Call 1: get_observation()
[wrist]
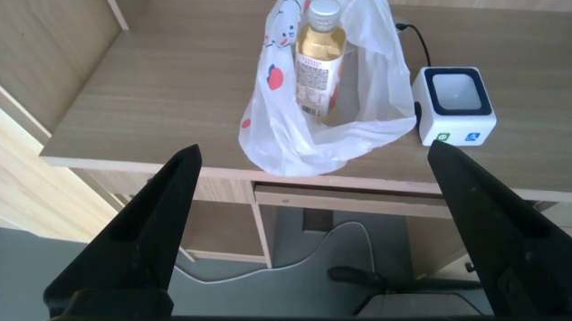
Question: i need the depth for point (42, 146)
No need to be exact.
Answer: 494 mm

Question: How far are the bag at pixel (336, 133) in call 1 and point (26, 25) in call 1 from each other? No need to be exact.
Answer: 470 mm

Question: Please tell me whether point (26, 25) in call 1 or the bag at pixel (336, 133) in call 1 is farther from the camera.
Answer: Point (26, 25) in call 1

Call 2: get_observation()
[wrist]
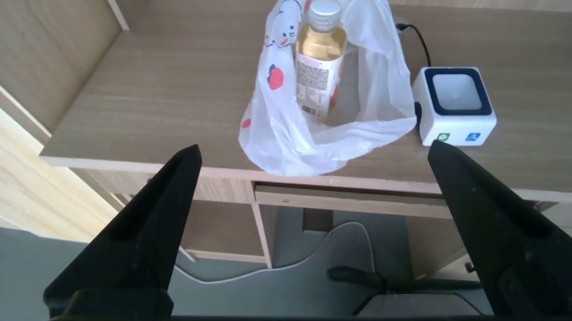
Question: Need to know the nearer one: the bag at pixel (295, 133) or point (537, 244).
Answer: Point (537, 244)

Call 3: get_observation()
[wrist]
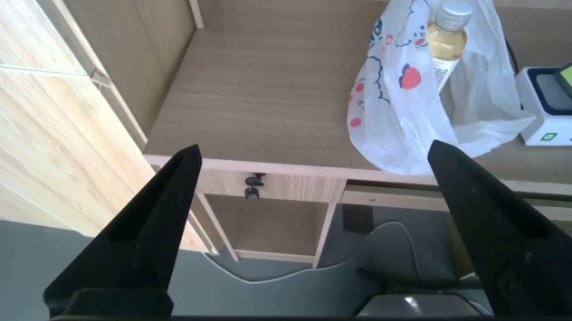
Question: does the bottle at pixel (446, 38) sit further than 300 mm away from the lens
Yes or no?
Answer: Yes

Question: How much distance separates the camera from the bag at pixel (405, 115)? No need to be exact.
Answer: 360 mm

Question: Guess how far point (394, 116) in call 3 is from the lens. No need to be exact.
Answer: 391 mm

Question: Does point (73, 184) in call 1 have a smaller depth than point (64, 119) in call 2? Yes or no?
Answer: No

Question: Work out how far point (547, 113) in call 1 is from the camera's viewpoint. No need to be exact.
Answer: 500 mm

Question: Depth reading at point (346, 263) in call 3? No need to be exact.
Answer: 1022 mm

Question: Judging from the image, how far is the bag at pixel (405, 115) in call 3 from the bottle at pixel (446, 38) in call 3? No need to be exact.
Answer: 111 mm

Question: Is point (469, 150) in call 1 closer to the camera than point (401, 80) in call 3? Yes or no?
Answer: No

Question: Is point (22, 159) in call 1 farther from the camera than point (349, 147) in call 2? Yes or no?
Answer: Yes

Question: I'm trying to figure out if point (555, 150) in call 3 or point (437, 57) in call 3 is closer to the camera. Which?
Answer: Point (437, 57) in call 3

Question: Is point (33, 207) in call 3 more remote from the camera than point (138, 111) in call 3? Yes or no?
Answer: Yes

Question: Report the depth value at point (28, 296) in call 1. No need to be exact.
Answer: 992 mm

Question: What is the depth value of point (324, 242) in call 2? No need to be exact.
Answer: 1061 mm

